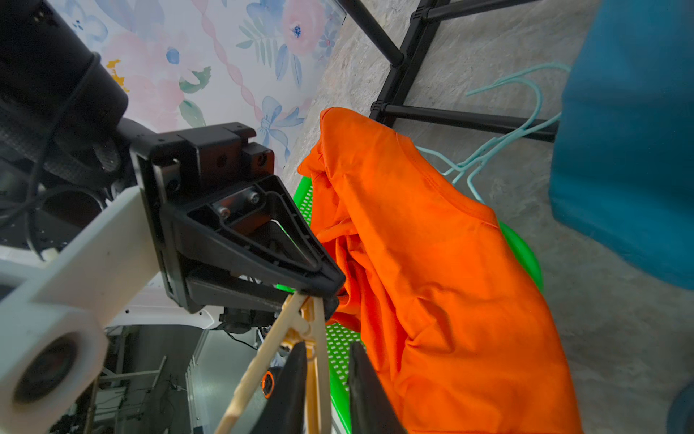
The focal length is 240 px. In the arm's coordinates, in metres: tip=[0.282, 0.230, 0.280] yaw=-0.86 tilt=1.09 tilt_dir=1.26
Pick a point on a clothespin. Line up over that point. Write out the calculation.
Clothespin: at (304, 326)
Where the gripper would land: (467, 341)
Gap right in the picture ≈ -0.014 m
Gap up in the picture ≈ 0.010 m
Picture right, in the arm's axes = (cos(yaw), sin(yaw)) = (cos(-0.86), sin(-0.86)) = (0.652, -0.758)
Picture up, in the arm's axes = (-sin(yaw), cos(yaw)) = (0.758, 0.652)
Move = gap right × picture right + gap up × picture up = -0.014 × (0.652, -0.758) + 0.010 × (0.758, 0.652) = (-0.002, 0.017) m
Goal = tip + move = (0.282, 0.230) + (-0.002, 0.017) = (0.280, 0.247) m
Distance to move = √((-0.002)² + 0.017²) = 0.017 m
Lined up already (within 0.02 m)? 0.017 < 0.02, so yes
